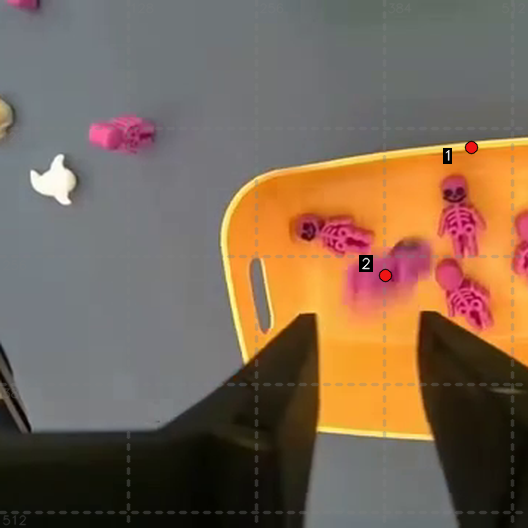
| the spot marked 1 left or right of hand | right |
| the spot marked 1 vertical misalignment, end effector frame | up by 0.04 m |
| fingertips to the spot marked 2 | 0.11 m |
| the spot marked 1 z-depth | 0.16 m |
